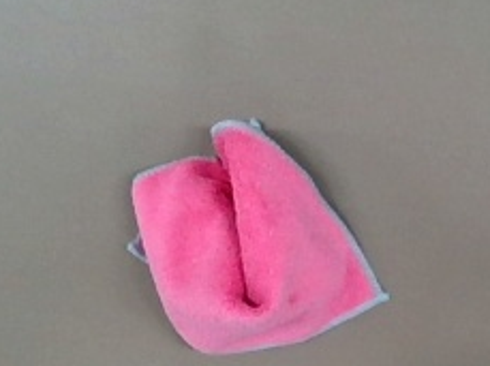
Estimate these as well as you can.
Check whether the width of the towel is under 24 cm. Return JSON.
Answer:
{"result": true}
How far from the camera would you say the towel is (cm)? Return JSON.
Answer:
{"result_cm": 49.5}
